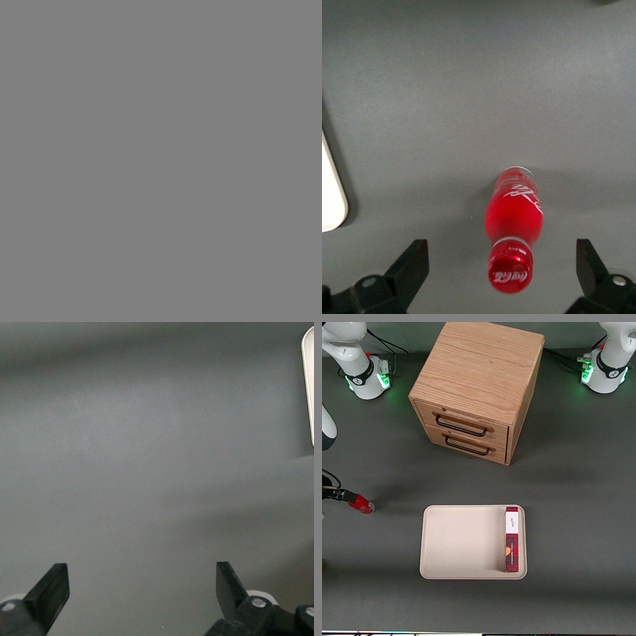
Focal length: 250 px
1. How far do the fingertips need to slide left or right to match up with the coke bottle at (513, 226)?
0.009 m to the right
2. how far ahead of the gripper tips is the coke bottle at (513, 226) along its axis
0.031 m
